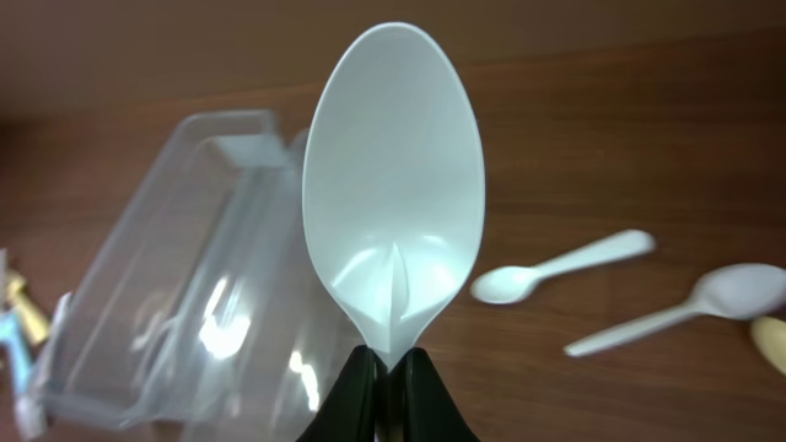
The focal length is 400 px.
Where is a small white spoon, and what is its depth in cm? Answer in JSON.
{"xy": [504, 286], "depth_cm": 35.9}
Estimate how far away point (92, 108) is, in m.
0.73
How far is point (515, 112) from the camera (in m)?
0.47
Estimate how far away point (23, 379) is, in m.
0.44
